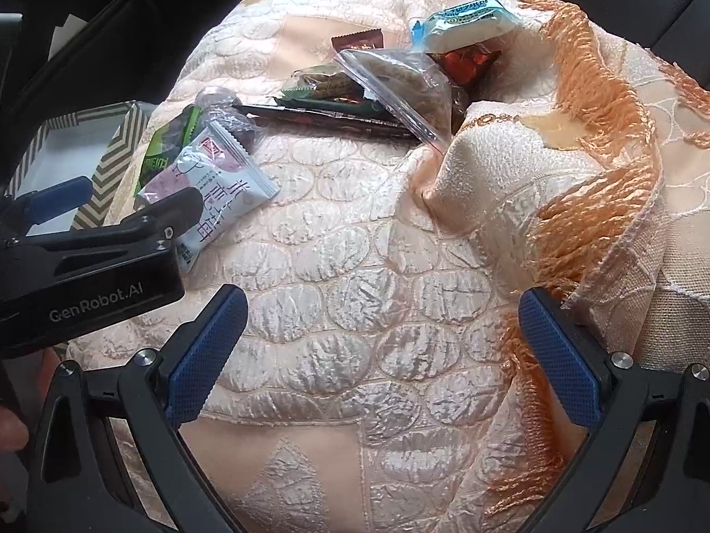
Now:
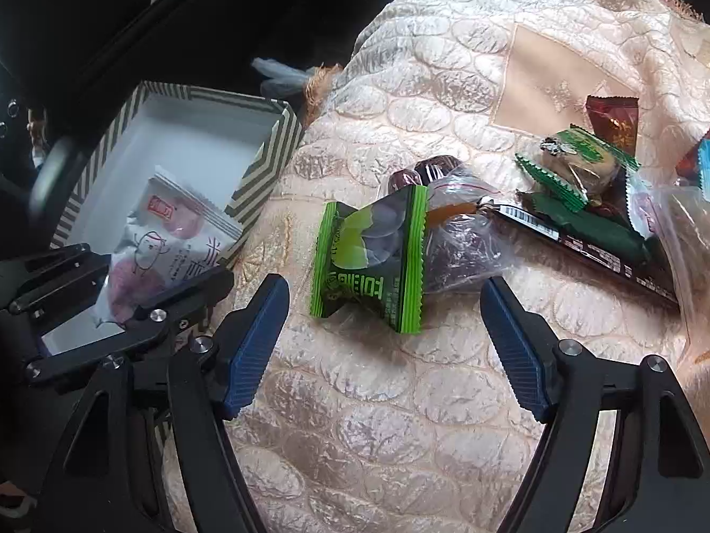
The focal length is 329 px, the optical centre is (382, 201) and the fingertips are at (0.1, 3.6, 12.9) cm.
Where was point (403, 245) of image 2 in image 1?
[182, 138]
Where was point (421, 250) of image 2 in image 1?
[190, 139]
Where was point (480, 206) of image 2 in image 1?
[228, 103]
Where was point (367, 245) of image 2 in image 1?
[163, 141]
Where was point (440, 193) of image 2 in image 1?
[204, 104]
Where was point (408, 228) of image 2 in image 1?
[186, 129]
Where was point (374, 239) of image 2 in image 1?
[167, 137]
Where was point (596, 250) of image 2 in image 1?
[319, 110]
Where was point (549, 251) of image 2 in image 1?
[291, 126]
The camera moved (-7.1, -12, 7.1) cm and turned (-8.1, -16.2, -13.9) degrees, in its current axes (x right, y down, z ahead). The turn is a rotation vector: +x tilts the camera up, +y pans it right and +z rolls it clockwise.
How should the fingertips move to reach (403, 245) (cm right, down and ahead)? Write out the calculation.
In image 1: (182, 138)
Lens distortion: too large to triangulate
Depth ≈ 13.2 cm
Right of the camera = (x − centre x) × depth ÷ focal length = (403 − 382) × 13.2 ÷ 329 = 0.8 cm
Down from the camera = (y − centre y) × depth ÷ focal length = (245 − 201) × 13.2 ÷ 329 = 1.8 cm
Offset = (right, down, depth) − fingertips = (0.8, 1.8, 13.2) − (0.1, 3.6, 12.9) = (0.7, -1.8, 0.3) cm
If I closed now, would that point be between the fingertips? maybe
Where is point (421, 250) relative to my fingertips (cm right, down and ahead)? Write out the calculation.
In image 1: (190, 139)
Lens distortion: too large to triangulate
Depth ≈ 12.9 cm
Right of the camera = (x − centre x) × depth ÷ focal length = (421 − 382) × 12.9 ÷ 329 = 1.5 cm
Down from the camera = (y − centre y) × depth ÷ focal length = (250 − 201) × 12.9 ÷ 329 = 1.9 cm
Offset = (right, down, depth) − fingertips = (1.5, 1.9, 12.9) − (0.1, 3.6, 12.9) = (1.4, -1.7, 0.0) cm
If I closed now, would that point be between the fingertips? maybe
